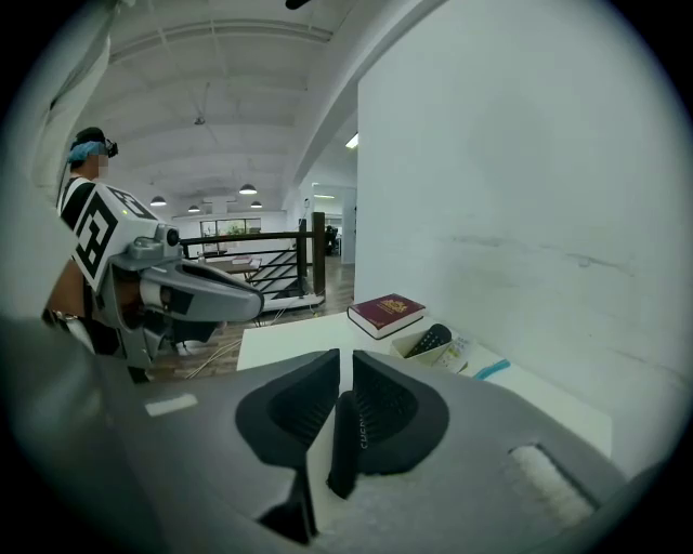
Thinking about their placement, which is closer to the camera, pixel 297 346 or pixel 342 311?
pixel 297 346

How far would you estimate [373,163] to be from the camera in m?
0.745

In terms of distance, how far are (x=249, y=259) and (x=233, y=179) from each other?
474.8cm

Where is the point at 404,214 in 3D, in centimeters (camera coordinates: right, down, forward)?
(22.3, -22.2, 60.4)

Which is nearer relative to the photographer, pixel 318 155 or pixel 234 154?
pixel 318 155

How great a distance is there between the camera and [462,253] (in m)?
0.408

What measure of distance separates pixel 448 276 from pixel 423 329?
0.591ft

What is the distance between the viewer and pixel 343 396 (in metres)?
0.216

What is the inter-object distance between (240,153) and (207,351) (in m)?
4.811

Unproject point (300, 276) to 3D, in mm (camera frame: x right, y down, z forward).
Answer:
(-619, 68, 2096)

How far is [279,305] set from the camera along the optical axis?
1934mm

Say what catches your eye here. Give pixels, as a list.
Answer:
- case (347, 445)

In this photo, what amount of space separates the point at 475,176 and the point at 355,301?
89.3 cm

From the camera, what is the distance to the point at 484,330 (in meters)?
0.351

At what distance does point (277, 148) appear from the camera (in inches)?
141.12

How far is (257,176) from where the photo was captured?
4372 mm

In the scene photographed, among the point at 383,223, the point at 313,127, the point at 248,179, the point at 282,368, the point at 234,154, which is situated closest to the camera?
the point at 282,368

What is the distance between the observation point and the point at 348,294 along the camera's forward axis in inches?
101.31
